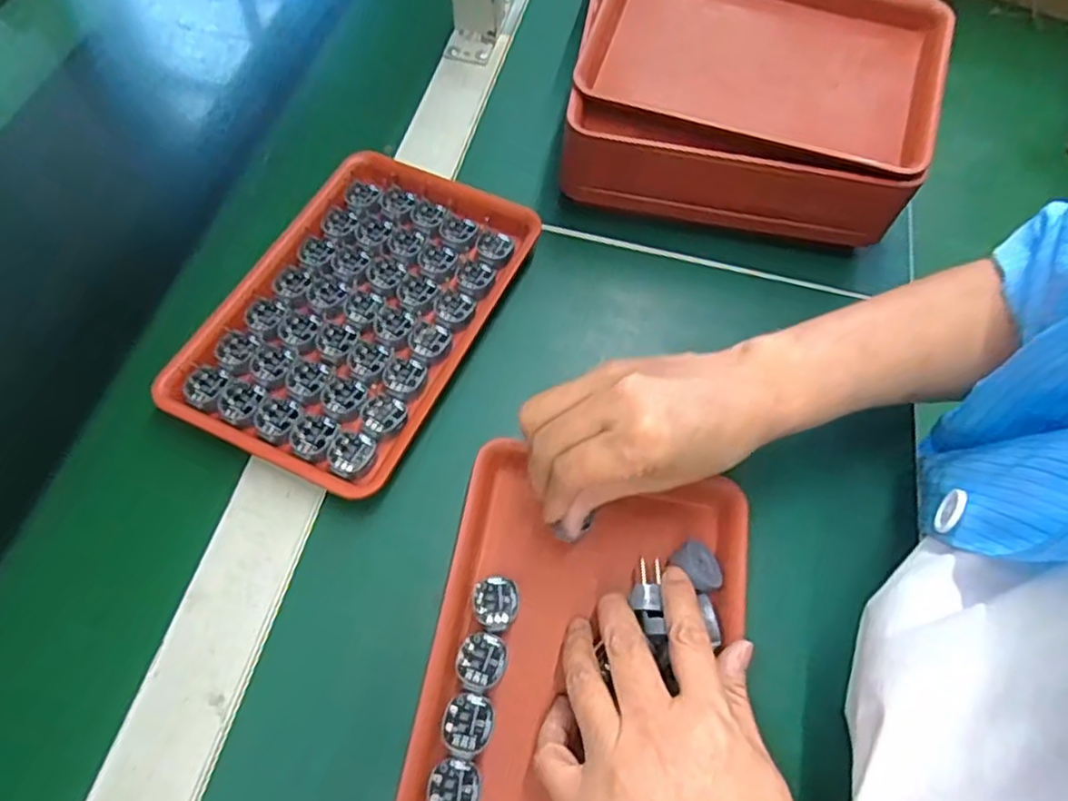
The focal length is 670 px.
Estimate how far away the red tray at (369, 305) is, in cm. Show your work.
Opposite edges: (429, 172), (252, 454)
Actual size ≈ 22.1 cm
Size in the image = √((429 − 252)² + (454 − 172)²) = 333 px
Depth = focal length × actual size ÷ size in the image = 670 × 22.1 ÷ 333 = 44.5 cm
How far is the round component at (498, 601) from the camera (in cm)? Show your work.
Opposite edges: (496, 575), (496, 634)
Actual size ≈ 3.2 cm
Size in the image = 634 − 575 = 59 px
Depth = focal length × actual size ÷ size in the image = 670 × 3.2 ÷ 59 = 36.3 cm
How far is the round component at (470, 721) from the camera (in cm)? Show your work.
Opposite edges: (467, 691), (467, 759)
Actual size ≈ 3.4 cm
Size in the image = 759 − 691 = 68 px
Depth = focal length × actual size ÷ size in the image = 670 × 3.4 ÷ 68 = 33.5 cm
